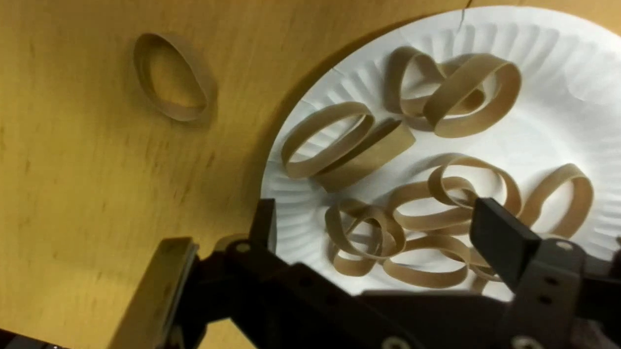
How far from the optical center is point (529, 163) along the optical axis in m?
0.202

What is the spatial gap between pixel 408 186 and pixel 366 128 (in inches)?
1.85

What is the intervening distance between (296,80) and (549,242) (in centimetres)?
13.5

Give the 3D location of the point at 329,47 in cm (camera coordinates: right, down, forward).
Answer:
(1.0, -6.5, 18.3)

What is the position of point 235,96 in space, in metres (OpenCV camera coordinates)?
(-0.042, -0.044, 0.202)

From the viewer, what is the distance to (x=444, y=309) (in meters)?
0.090

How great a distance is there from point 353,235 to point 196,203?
106 millimetres

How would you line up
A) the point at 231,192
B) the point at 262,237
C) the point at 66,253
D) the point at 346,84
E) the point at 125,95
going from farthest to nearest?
the point at 66,253, the point at 231,192, the point at 125,95, the point at 346,84, the point at 262,237

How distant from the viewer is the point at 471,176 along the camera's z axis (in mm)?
210

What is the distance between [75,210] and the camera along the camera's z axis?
0.254 metres

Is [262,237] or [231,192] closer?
[262,237]

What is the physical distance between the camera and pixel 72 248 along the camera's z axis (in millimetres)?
272

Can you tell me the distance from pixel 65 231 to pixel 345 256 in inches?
8.00

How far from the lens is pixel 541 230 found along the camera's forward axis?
8.70 inches

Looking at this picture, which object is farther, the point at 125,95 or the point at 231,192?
the point at 231,192

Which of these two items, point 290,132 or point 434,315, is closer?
point 434,315

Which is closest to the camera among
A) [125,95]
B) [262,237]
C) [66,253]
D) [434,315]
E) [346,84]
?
[434,315]

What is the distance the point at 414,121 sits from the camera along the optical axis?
194mm

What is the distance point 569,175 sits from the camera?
0.641ft

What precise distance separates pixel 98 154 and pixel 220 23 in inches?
4.66

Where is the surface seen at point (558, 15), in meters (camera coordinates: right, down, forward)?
(0.109, -0.070, 0.159)

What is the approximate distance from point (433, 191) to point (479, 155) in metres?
0.032

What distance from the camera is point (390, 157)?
0.659ft
